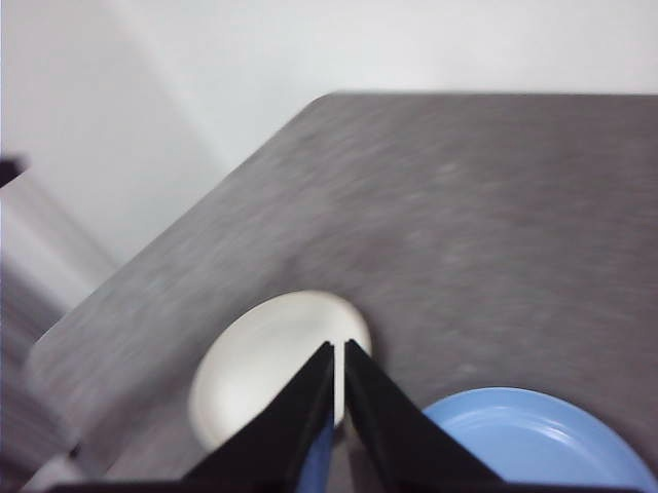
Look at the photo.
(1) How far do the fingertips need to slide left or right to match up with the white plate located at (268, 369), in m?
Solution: 0.077 m to the left
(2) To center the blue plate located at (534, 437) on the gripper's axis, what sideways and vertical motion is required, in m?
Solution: 0.155 m to the right, 0.204 m down
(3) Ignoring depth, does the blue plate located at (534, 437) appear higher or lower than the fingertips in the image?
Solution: Lower
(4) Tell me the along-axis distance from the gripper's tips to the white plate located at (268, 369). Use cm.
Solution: 32.8 cm
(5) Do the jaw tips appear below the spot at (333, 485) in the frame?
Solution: No
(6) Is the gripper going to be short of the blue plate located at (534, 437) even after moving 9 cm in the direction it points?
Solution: Yes
